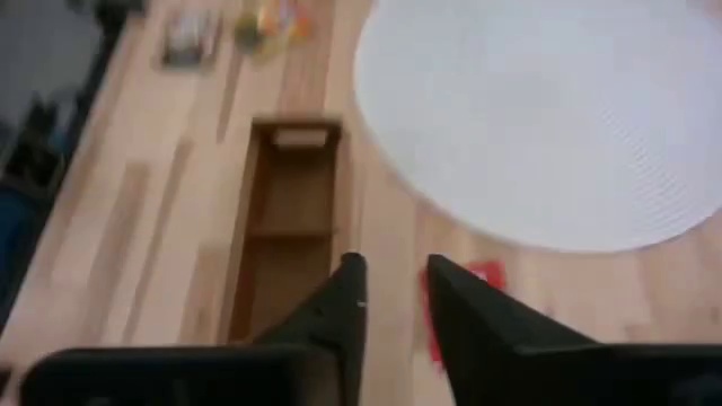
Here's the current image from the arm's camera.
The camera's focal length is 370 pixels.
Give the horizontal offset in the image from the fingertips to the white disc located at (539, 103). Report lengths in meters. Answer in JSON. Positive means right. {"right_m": 0.154}
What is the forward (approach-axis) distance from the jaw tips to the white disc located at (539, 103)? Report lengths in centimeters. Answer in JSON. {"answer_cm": 25.5}
